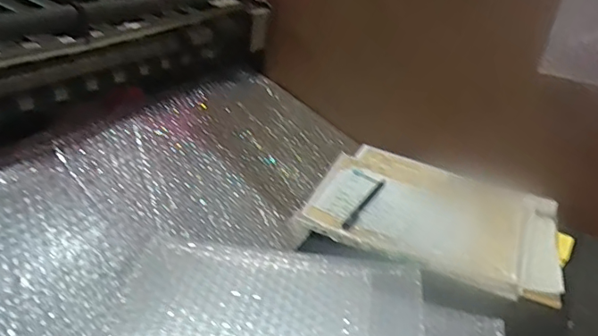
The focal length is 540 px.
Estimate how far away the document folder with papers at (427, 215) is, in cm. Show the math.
Edge pixels: (295, 212), (563, 293)
Real span ≈ 41.4 cm
Span in the image = sqrt((563 - 295)^2 + (293 - 212)^2) = 280 px
Distance = focal length * real span / span in the image = 540 * 41.4 / 280 = 79.8 cm
